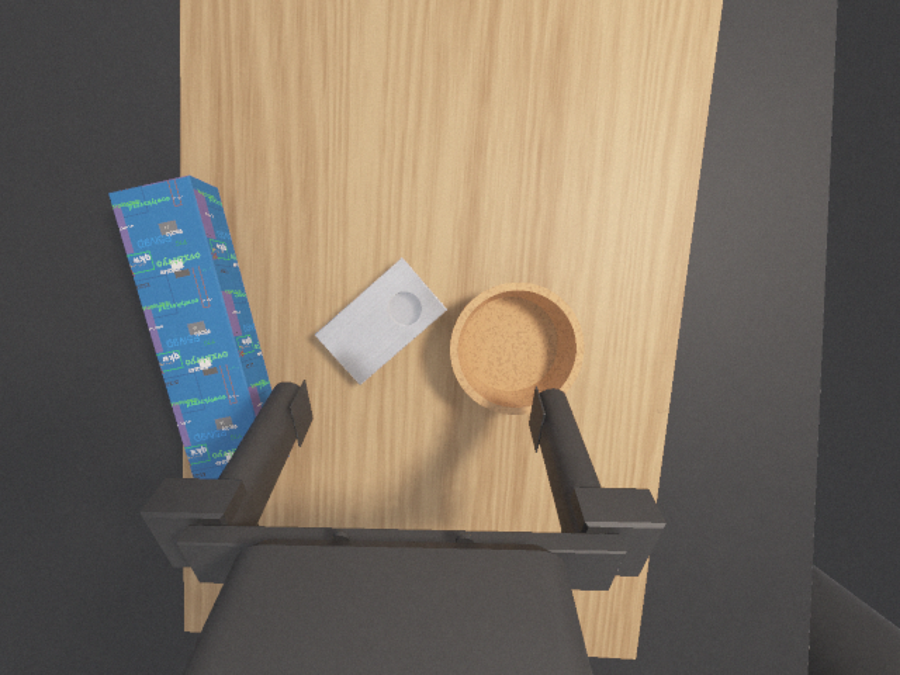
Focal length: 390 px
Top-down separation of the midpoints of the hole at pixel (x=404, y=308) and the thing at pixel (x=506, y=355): 6.2 cm
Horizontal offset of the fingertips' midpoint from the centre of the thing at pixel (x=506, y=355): 5.1 cm
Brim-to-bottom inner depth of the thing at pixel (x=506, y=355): 2.2 cm
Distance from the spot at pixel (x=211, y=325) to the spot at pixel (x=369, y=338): 7.8 cm
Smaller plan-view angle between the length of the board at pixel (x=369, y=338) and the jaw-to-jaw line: 42 deg
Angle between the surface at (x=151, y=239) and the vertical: 90 deg
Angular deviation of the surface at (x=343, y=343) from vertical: 90 deg
